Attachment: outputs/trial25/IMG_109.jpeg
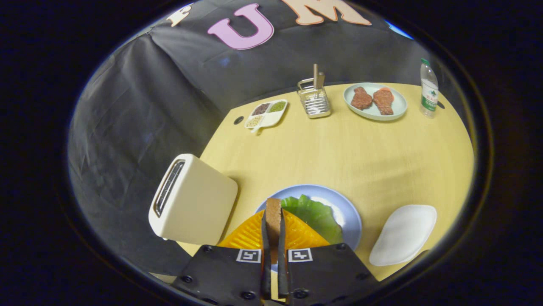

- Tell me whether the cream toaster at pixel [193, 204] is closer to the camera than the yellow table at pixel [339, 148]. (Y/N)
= Y
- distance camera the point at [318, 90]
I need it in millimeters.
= 305
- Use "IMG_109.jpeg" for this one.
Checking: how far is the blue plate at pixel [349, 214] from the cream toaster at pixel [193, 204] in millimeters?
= 290
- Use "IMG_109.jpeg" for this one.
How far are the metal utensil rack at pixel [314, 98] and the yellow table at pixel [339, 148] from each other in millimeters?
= 173
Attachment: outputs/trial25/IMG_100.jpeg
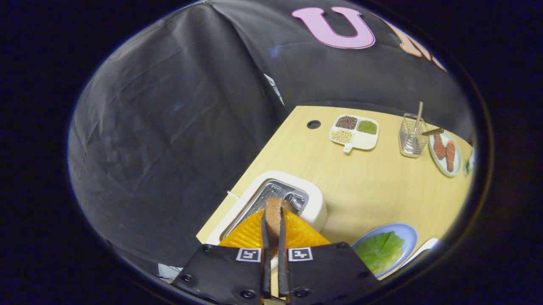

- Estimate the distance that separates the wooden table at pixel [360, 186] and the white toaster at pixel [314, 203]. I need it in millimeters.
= 217
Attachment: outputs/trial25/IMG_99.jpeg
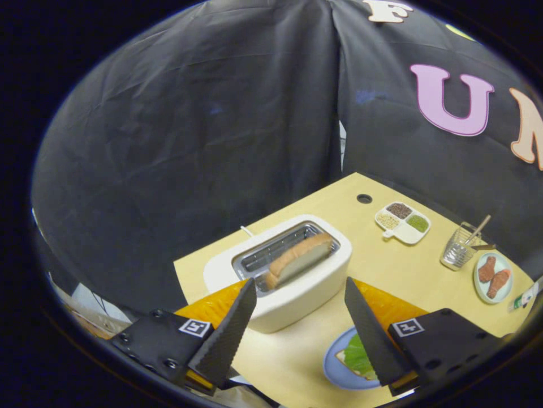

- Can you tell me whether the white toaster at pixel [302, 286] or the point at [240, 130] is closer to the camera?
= white toaster at pixel [302, 286]
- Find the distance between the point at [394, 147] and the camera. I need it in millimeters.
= 573
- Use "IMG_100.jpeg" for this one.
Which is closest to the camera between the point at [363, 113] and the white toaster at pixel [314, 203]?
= white toaster at pixel [314, 203]
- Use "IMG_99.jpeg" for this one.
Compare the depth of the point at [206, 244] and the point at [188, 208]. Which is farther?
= point at [206, 244]
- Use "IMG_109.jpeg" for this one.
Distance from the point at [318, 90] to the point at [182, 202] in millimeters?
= 418
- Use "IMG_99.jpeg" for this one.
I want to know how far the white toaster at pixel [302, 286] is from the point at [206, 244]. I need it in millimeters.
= 650
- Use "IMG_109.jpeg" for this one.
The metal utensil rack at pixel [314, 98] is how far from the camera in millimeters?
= 339
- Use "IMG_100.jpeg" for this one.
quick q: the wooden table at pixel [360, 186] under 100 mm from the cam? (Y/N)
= N
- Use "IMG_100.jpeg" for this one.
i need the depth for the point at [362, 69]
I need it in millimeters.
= 360
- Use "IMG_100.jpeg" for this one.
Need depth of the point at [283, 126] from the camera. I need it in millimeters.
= 568
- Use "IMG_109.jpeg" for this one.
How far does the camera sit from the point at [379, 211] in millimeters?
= 179
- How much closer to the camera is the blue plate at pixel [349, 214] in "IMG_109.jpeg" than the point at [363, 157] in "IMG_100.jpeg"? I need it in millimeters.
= 141
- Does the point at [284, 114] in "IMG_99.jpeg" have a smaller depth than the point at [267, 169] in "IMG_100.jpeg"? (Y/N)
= N
